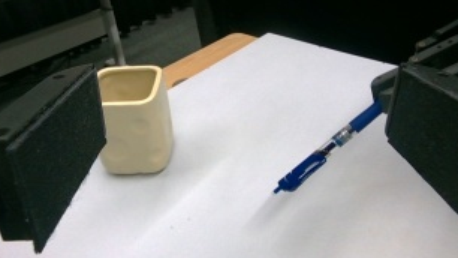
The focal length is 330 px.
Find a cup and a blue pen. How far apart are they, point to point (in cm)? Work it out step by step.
Cup: pixel (135, 105), depth ≈ 33.0 cm
Blue pen: pixel (292, 180), depth ≈ 31.8 cm
Offset in the image plane ≈ 17.3 cm
Depth offset = 33.0 − 31.8 = 1.2 cm
Distance = √(offset in the image plane² + depth offset²) = √(17.3² + 1.2²) = 17.3 cm
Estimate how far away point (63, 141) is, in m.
0.077
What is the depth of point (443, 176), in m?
0.080
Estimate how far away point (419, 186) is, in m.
0.349
